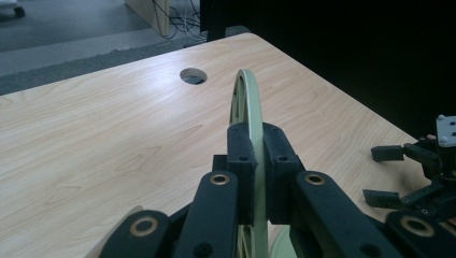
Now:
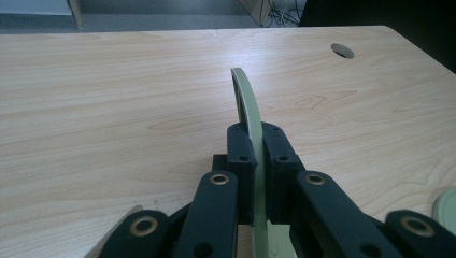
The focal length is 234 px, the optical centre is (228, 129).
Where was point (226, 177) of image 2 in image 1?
on the gripper
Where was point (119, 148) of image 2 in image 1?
out of view
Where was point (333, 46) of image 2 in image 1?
[184, 73]
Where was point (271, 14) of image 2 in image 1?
[174, 22]
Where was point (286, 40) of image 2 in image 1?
[124, 80]
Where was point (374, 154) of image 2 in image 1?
hidden
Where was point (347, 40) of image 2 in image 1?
[203, 60]
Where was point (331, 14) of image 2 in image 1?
[227, 14]
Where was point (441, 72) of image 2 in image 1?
[300, 73]
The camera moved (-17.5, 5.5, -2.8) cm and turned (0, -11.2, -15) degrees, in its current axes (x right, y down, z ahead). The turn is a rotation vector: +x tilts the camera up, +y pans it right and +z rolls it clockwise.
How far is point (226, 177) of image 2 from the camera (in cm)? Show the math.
Match in image 1: it moves with the camera, so can't triangulate
Depth by eye ~ 7.4 cm
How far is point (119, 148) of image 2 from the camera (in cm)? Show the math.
Match in image 1: out of view, so can't triangulate
Depth by eye ~ 22.7 cm
